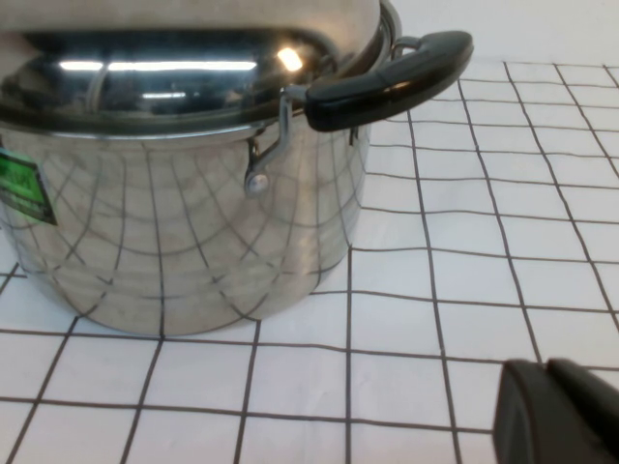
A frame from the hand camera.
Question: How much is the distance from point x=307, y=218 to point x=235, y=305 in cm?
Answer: About 6.1cm.

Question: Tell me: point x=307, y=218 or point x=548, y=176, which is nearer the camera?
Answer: Should be point x=307, y=218.

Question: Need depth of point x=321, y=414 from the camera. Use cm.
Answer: Its depth is about 28.7cm.

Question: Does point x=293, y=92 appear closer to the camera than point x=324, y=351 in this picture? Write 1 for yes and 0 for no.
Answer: 1

